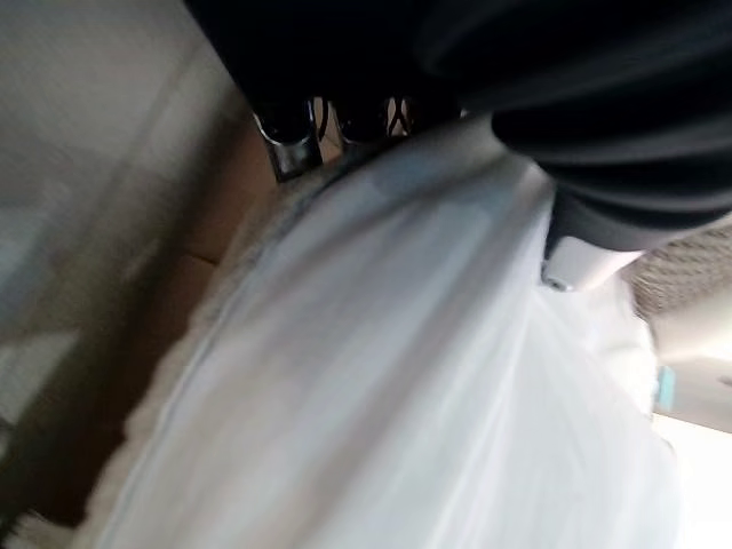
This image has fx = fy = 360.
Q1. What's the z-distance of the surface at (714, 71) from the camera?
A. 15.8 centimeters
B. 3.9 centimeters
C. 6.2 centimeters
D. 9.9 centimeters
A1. C

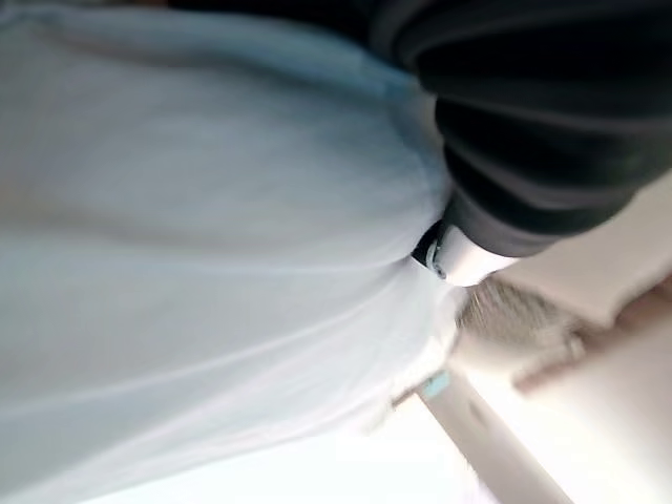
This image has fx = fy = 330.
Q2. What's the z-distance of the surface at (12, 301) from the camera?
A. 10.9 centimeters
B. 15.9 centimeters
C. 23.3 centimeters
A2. A

